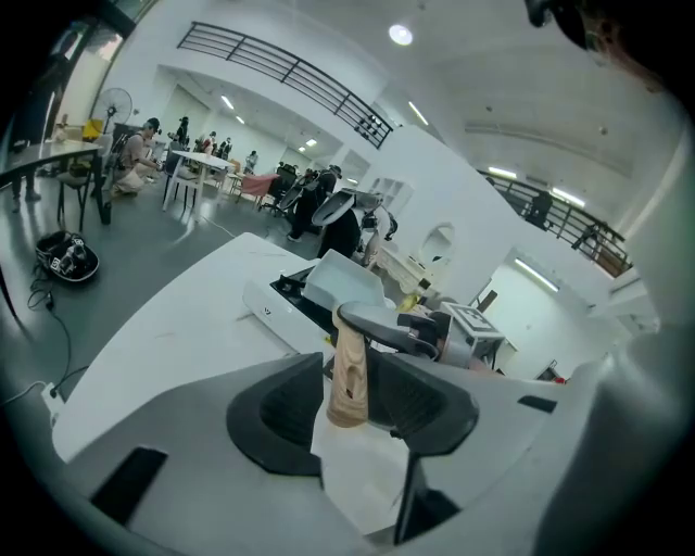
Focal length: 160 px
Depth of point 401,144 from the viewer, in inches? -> I'd estimate 127.7 inches.
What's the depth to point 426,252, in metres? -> It's 2.279 metres away.
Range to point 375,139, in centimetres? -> About 388.3 centimetres.
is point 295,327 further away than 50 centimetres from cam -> No
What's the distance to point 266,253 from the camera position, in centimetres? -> Roughly 51.3 centimetres from the viewpoint.
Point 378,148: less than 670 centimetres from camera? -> Yes
